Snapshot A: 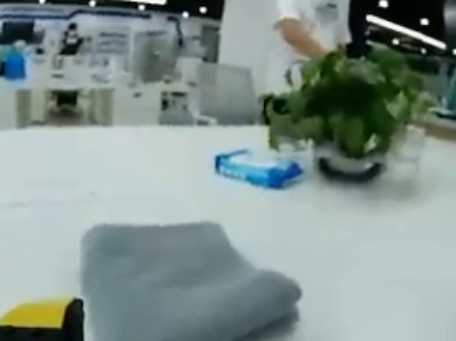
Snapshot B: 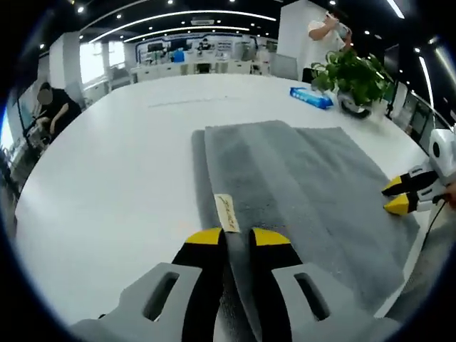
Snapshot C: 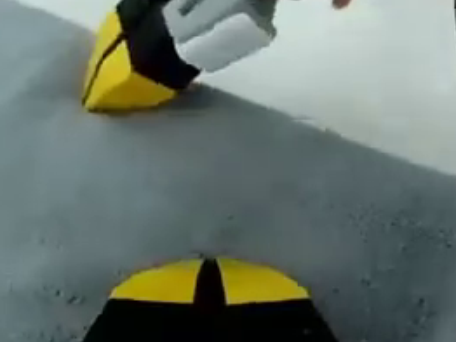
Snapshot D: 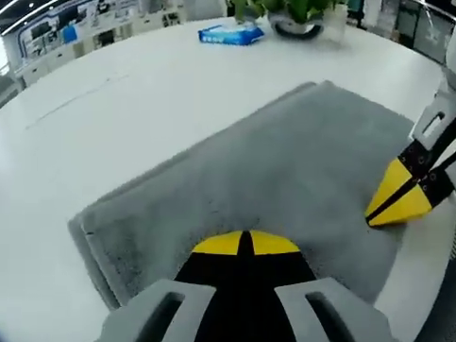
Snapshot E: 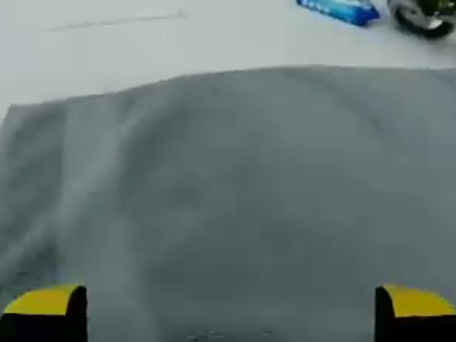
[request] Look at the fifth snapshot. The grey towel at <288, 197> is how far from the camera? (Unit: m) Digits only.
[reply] 0.198
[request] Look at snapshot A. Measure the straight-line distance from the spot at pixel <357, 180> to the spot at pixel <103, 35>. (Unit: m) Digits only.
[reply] 5.698
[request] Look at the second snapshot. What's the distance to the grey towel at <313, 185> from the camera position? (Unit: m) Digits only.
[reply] 0.167
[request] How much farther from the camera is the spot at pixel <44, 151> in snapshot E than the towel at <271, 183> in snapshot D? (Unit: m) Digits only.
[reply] 0.054
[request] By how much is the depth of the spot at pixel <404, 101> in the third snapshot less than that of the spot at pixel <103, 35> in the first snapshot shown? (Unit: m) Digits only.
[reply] 5.157
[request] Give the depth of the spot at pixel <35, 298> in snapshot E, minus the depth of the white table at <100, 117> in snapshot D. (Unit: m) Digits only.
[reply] -0.158
